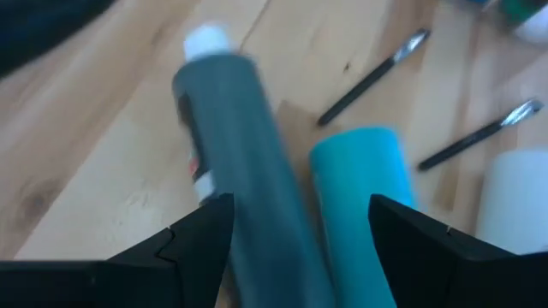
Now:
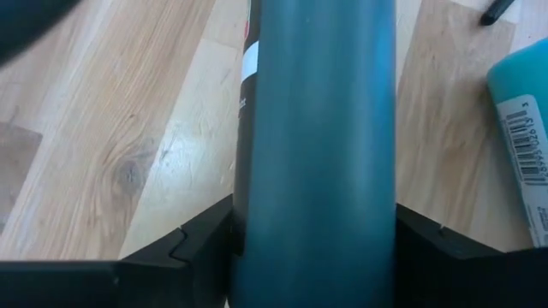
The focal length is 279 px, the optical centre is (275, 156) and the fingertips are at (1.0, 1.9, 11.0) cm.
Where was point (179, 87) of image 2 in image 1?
[93, 148]
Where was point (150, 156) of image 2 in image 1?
[57, 191]
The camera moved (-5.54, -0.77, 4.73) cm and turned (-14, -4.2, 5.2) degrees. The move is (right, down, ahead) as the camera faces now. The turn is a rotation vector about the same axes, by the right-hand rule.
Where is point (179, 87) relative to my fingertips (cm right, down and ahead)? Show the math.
Match in image 1: (93, 148)
Lens distortion: small
Corrected for the turn = (93, 148) rotated by (14, 4.2, -5.2) degrees = (113, 96)
Shift in x = 113 - 179 = -66 px
Pixels from centre = 113 - 275 = -162 px
Depth = (focal length * move right - pixels from centre * move ahead) / shift = (279 * (-5.54) - (-162) * 4.73) / (-66) = (-1545.66 - (-766.26)) / (-66) = -779.4 / (-66) = 11.8 cm
Right of the camera = (x - centre x) * depth / focal length = (179 - 275) * 11.8 / 279 = -4.1 cm
Down from the camera = (y - centre y) * depth / focal length = (87 - 156) * 11.8 / 279 = -2.9 cm
Offset = (right, down, depth) - fingertips = (-4.1, -2.9, 11.8) - (1.0, 1.9, 11.0) = (-5.1, -4.8, 0.8) cm
Between the fingers? no
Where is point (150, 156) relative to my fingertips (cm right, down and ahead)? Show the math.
Match in image 1: (57, 191)
Lens distortion: small
Corrected for the turn = (57, 191) rotated by (14, 4.2, -5.2) degrees = (91, 140)
Shift in x = 91 - 150 = -59 px
Pixels from centre = 91 - 275 = -184 px
Depth = (focal length * move right - pixels from centre * move ahead) / shift = (279 * (-5.54) - (-184) * 4.73) / (-59) = (-1545.66 - (-870.32)) / (-59) = -675.34 / (-59) = 11.4 cm
Right of the camera = (x - centre x) * depth / focal length = (150 - 275) * 11.4 / 279 = -5.1 cm
Down from the camera = (y - centre y) * depth / focal length = (156 - 156) * 11.4 / 279 = 0.0 cm
Offset = (right, down, depth) - fingertips = (-5.1, 0.0, 11.4) - (1.0, 1.9, 11.0) = (-6.1, -1.9, 0.4) cm
Between the fingers? no
